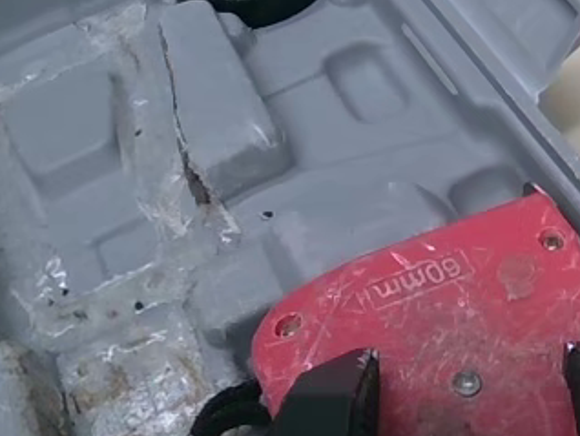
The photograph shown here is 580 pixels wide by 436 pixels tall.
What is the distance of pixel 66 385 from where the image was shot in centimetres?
13.8

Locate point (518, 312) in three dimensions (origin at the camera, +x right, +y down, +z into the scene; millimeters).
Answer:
(35, 14, 105)

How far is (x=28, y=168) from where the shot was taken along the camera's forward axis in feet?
0.58

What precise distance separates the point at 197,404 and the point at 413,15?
94mm

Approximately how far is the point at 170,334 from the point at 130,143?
5.3 cm

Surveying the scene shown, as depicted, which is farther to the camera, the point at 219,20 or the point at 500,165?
the point at 219,20

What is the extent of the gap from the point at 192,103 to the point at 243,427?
72 millimetres

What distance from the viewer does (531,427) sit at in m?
0.09

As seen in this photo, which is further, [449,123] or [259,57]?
[259,57]

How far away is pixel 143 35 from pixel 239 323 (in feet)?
0.31

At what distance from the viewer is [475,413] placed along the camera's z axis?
9.7 centimetres

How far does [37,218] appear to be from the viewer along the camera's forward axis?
167 millimetres

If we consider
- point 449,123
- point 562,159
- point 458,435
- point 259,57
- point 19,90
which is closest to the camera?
point 458,435

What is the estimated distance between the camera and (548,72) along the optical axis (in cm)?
12.9

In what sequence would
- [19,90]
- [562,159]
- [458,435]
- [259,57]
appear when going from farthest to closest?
[19,90]
[259,57]
[562,159]
[458,435]

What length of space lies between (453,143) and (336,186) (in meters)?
0.03

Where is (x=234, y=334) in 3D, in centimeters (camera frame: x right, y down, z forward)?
(-1.0, 2.1, 13.1)

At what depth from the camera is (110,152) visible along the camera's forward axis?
0.568 ft

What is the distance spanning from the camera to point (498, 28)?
14.1 centimetres

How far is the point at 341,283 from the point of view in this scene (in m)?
0.12

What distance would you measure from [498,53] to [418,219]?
3.9cm

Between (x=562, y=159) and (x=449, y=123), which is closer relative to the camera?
(x=562, y=159)

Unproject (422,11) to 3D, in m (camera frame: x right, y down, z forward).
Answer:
(0.029, -0.045, 0.159)
